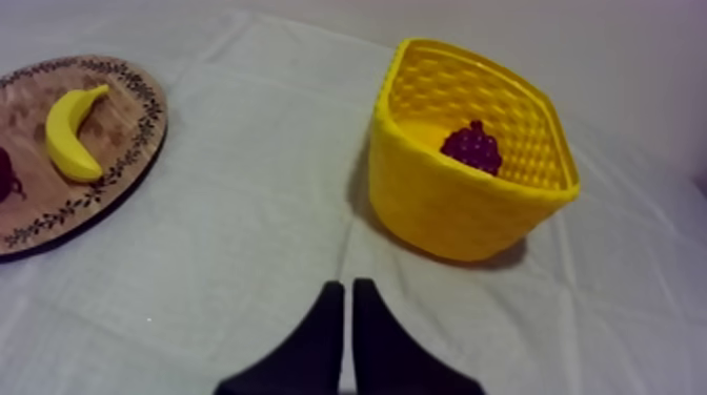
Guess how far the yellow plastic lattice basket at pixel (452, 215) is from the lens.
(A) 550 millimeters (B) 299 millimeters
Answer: B
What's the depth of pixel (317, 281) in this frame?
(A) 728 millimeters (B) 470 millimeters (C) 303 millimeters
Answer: C
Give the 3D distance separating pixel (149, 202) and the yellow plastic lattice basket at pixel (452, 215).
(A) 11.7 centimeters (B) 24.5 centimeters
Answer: B
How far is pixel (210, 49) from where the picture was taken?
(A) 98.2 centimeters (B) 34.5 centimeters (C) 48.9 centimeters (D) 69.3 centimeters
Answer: C
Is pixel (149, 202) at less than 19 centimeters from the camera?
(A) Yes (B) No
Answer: B
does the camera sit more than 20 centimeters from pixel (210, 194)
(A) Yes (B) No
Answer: A
